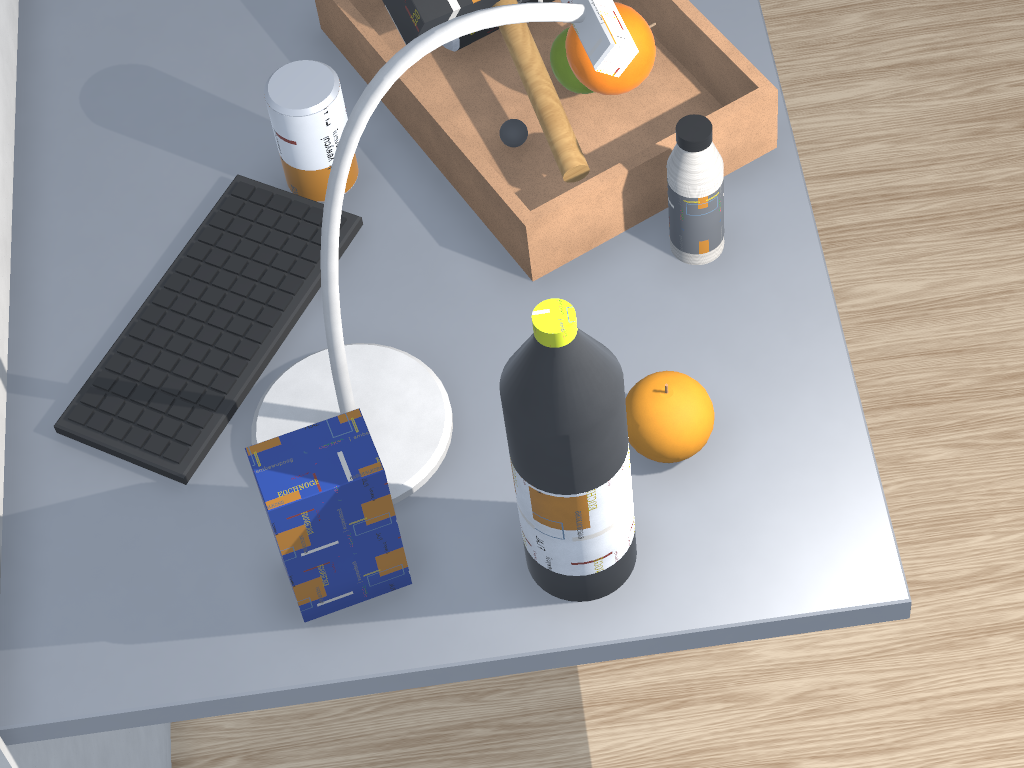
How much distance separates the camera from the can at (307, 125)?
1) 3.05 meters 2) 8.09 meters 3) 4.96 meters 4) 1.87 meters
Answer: 4
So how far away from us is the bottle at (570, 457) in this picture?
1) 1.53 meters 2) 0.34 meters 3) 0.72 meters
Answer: 1
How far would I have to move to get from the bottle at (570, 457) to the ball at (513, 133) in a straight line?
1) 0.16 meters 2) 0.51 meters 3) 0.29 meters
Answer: 2
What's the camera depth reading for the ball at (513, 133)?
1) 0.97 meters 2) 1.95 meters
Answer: 2
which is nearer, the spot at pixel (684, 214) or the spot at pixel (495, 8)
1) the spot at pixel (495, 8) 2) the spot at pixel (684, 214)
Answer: 1
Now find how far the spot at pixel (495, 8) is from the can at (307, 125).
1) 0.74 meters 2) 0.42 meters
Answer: 2
